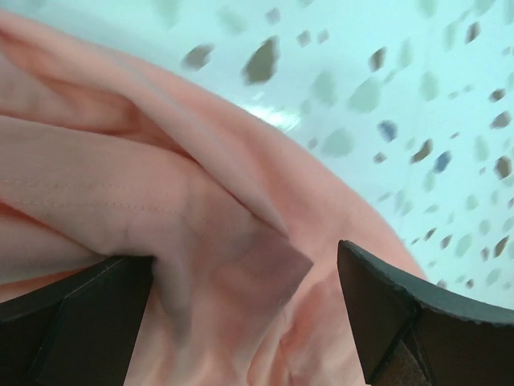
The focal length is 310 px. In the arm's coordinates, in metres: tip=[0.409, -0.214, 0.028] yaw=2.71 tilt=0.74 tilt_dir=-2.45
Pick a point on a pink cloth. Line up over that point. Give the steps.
Pink cloth: at (125, 160)
Where the gripper would land: (243, 245)
Offset right in the picture ≈ -0.049 m
Offset up in the picture ≈ 0.042 m
Picture right, in the arm's axes = (cos(yaw), sin(yaw)) = (cos(2.71), sin(2.71)) = (-0.908, 0.418)
Picture up, in the arm's axes = (-sin(yaw), cos(yaw)) = (-0.418, -0.908)
Move = offset right · picture right + offset up · picture up = -0.049 · (-0.908, 0.418) + 0.042 · (-0.418, -0.908) = (0.027, -0.059) m
Goal = tip + move = (0.409, -0.214) + (0.027, -0.059) = (0.436, -0.273) m
Distance to move = √(0.027² + (-0.059)²) = 0.065 m
Lined up before the move (within 0.02 m)? 0.065 ≥ 0.02, so no
